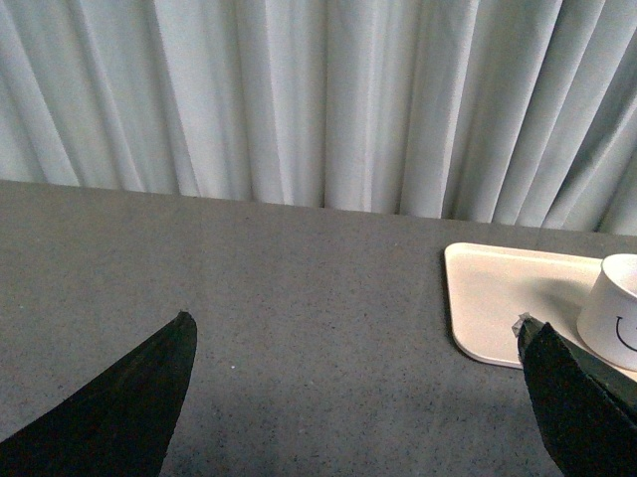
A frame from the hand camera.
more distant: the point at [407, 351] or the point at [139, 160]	point at [139, 160]
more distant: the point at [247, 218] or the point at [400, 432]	point at [247, 218]
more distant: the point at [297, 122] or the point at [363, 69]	point at [297, 122]
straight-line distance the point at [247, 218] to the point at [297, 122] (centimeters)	18.1
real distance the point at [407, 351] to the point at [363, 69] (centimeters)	39.0
